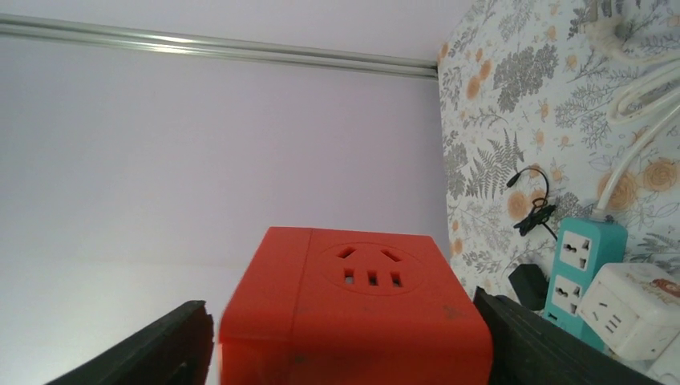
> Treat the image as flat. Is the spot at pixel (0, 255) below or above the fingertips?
above
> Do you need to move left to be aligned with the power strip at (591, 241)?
no
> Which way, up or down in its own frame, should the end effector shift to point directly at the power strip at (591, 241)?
down
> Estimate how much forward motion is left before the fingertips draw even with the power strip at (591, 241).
0.218 m
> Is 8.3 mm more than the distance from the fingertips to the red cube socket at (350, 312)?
no
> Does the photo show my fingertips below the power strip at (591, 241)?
yes
